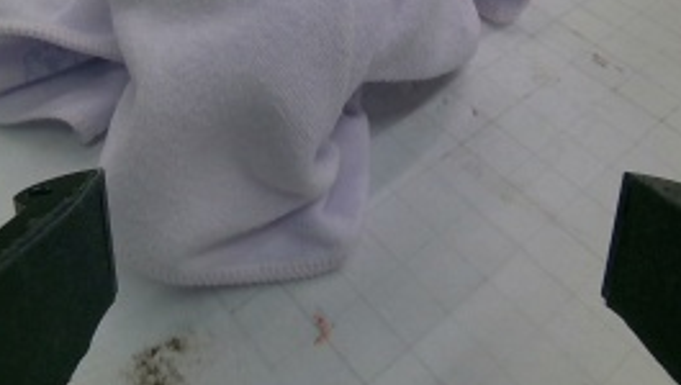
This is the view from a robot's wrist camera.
Where in the image can you see the towel? It may not be in the frame, in which case answer 'N/A'. x=260, y=52
If I'm looking through this camera, how far away is the point at x=191, y=383 in inches? Round it. 7 in
